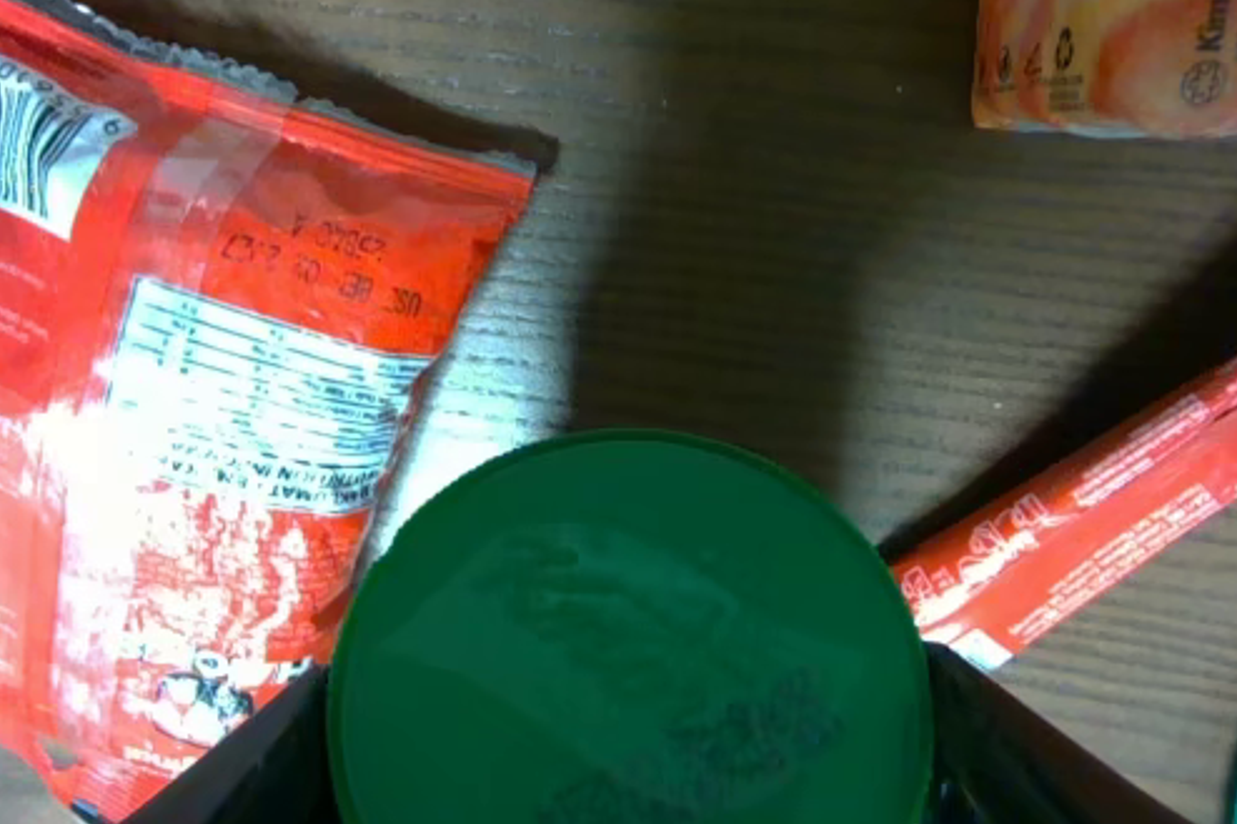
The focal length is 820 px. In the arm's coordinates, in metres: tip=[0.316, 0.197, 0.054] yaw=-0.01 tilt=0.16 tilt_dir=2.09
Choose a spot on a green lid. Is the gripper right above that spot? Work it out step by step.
Green lid: at (632, 697)
Going straight down, the gripper lands at: (639, 512)
Offset right in the image ≈ 0.003 m
Offset up in the image ≈ 0.019 m (as if seen from straight overhead; perspective puts the point's pixel below the landing spot)
Image right, in the arm's axes = (cos(yaw), sin(yaw)) = (cos(-0.01), sin(-0.01)) = (1.000, -0.010)
Image up, in the arm's axes = (-sin(yaw), cos(yaw)) = (0.010, 1.000)
Move = offset right * image right + offset up * image up = 0.003 * (1.000, -0.010) + 0.019 * (0.010, 1.000) = (0.003, 0.019) m
Target = tip + move = (0.316, 0.197) + (0.003, 0.019) = (0.319, 0.216) m
Length of the move = sqrt(0.003^2 + 0.019^2) = 0.019 m
Lined up (within 0.02 m)? 0.019 < 0.02, so yes
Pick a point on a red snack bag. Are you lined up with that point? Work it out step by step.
Red snack bag: at (159, 266)
Going straight down, the gripper lands at: (639, 512)
Offset right in the image ≈ -0.068 m
Offset up in the image ≈ 0.049 m
Image right, in the arm's axes = (cos(yaw), sin(yaw)) = (cos(-0.01), sin(-0.01)) = (1.000, -0.010)
Image up, in the arm's axes = (-sin(yaw), cos(yaw)) = (0.010, 1.000)
Move = offset right * image right + offset up * image up = -0.068 * (1.000, -0.010) + 0.049 * (0.010, 1.000) = (-0.068, 0.050) m
Target = tip + move = (0.316, 0.197) + (-0.068, 0.050) = (0.248, 0.247) m
Length of the move = sqrt((-0.068)^2 + 0.050^2) = 0.084 m
Lined up (within 0.02 m)? 0.084 >= 0.02, so no
